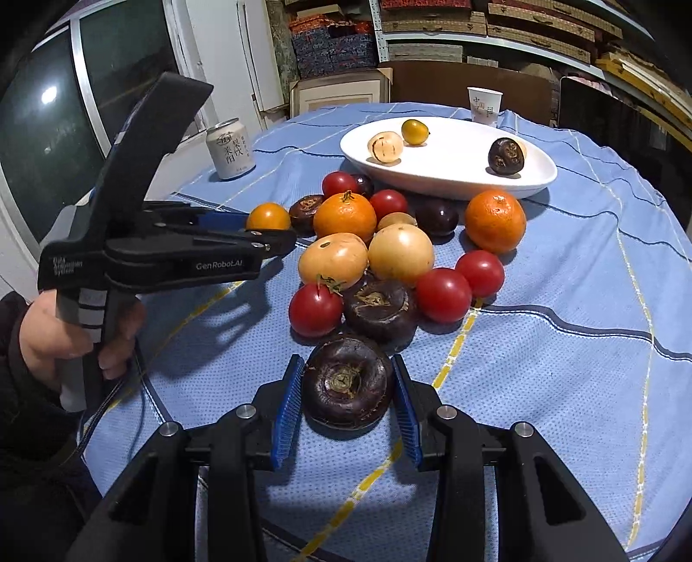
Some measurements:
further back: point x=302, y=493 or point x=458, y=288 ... Point x=458, y=288.
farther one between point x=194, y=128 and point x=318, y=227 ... Point x=194, y=128.
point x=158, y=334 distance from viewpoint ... 17 cm.
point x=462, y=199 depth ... 20 cm.
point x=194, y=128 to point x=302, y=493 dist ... 159 cm.
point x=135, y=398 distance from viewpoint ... 13 cm.
